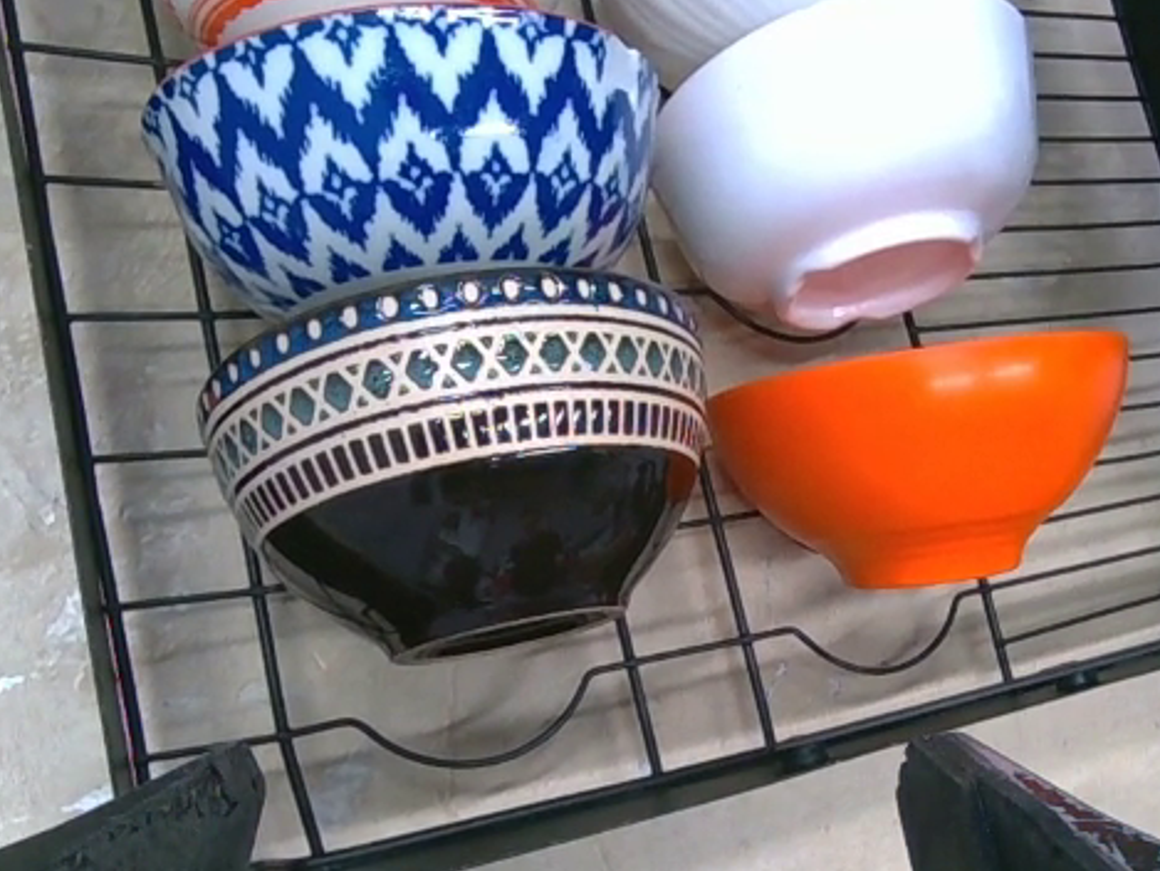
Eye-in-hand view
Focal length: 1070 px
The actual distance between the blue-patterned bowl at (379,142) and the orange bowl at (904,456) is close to 13.2 cm.
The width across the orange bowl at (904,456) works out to 9.0 cm.
